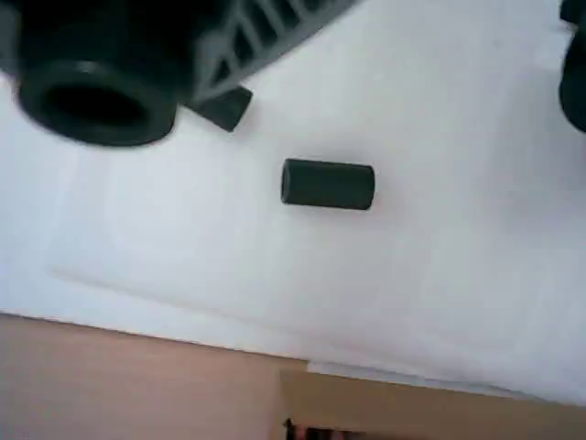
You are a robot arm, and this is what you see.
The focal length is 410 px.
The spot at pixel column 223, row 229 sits 1.8 inches from the camera.
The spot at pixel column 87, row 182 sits 1.8 inches from the camera.
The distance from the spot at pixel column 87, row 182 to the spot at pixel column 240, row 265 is 0.7 inches.
